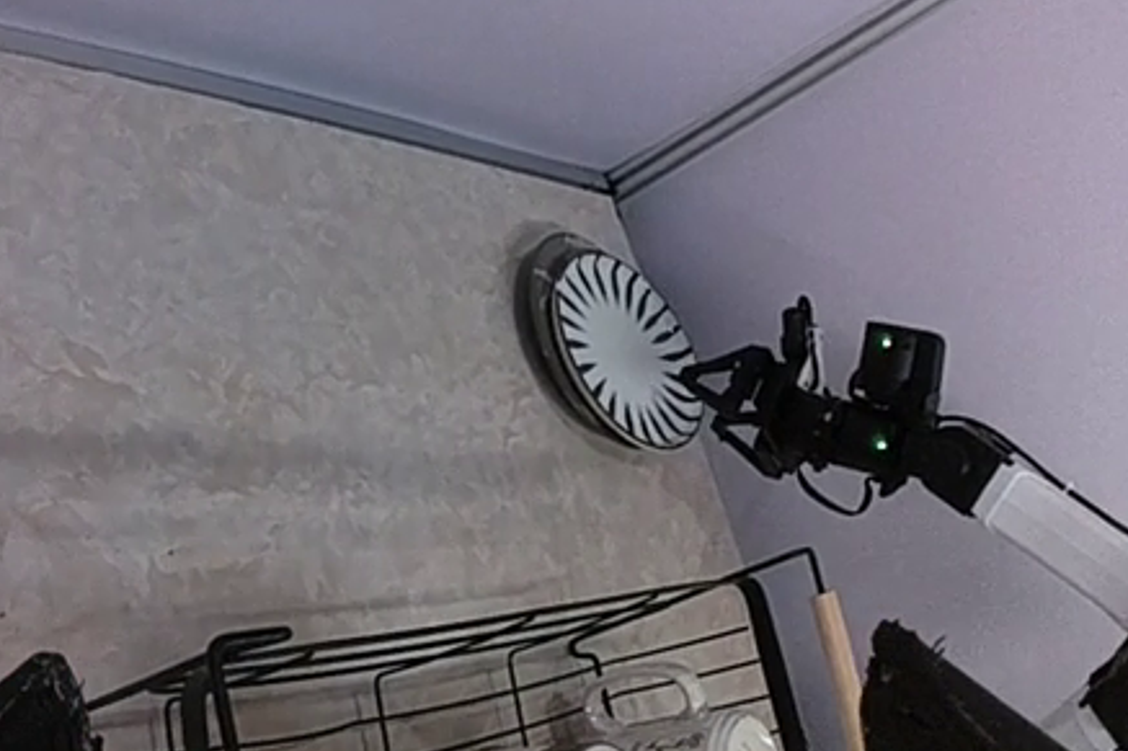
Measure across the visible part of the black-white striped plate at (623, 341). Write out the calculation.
Real span ≈ 20.0 cm
Edges: (577, 256), (673, 447)
Span in the image = √((673 - 577)² + (447 - 256)²) = 214 px
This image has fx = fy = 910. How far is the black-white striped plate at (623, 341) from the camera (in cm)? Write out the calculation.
Distance from the camera = focal length × real span / span in the image = 910 × 20.0 / 214 = 85.0 cm
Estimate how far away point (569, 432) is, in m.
0.759
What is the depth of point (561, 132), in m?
0.943
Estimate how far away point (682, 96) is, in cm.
95.1
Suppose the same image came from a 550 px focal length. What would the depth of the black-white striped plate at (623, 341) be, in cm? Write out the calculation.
Distance from the camera = focal length × real span / span in the image = 550 × 20.0 / 214 = 51.4 cm
